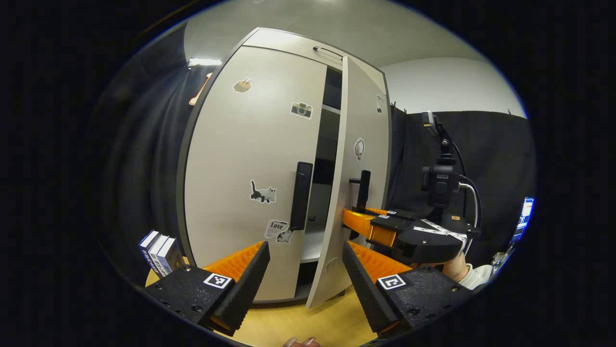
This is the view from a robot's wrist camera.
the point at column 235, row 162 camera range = 10.0 inches
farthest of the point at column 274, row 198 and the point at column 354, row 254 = The point at column 274, row 198
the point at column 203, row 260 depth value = 8.6 inches
